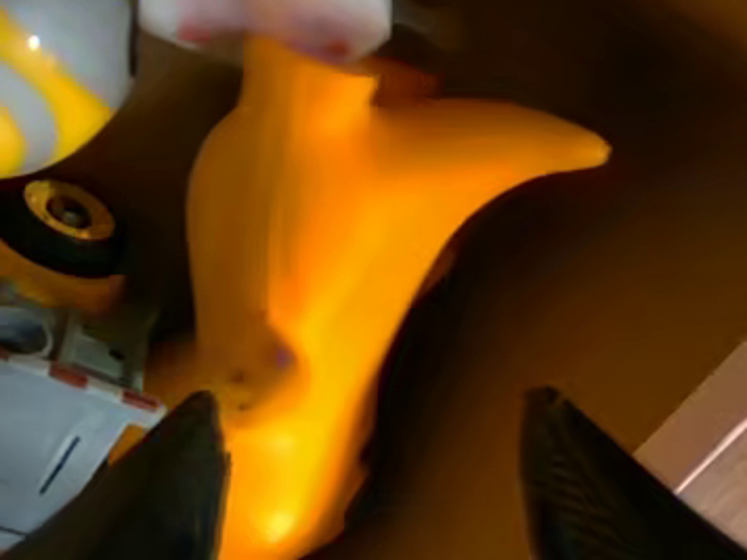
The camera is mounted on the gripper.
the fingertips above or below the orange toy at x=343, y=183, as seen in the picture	below
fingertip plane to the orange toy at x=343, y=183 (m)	0.047
